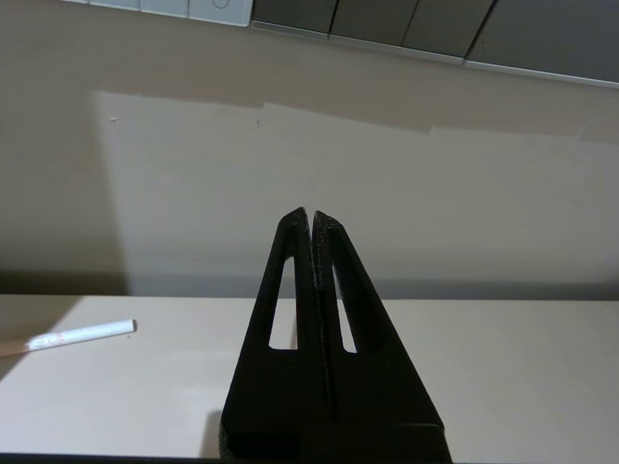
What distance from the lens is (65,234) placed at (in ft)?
0.78

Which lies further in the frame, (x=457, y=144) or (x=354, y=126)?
(x=457, y=144)

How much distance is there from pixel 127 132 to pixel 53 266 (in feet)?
0.42

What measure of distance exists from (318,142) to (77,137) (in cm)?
11.5

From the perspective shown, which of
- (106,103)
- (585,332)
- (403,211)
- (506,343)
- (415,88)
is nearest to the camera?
(106,103)

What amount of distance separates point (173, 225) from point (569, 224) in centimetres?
27.3

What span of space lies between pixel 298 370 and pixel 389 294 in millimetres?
290

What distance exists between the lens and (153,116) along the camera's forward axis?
18.6cm

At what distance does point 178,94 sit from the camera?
0.589ft

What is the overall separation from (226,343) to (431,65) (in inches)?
7.25

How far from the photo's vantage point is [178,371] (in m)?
0.23

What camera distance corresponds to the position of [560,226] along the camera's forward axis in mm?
312

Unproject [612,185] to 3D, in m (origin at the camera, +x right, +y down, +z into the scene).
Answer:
(0.193, -0.029, 0.281)

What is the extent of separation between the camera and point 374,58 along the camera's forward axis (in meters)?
0.18

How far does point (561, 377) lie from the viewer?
0.30 meters

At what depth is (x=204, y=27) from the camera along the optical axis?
159mm

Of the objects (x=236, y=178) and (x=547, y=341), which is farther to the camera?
(x=547, y=341)

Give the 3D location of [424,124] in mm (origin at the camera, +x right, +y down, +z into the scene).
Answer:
(57, -54, 216)

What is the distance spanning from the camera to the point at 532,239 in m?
0.32

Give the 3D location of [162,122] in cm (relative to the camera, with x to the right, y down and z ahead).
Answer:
(-6.8, -5.1, 18.9)

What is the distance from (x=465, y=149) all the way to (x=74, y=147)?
201 mm

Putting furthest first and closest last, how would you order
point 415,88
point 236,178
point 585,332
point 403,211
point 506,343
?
point 585,332
point 506,343
point 403,211
point 236,178
point 415,88

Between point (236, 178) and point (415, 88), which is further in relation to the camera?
point (236, 178)
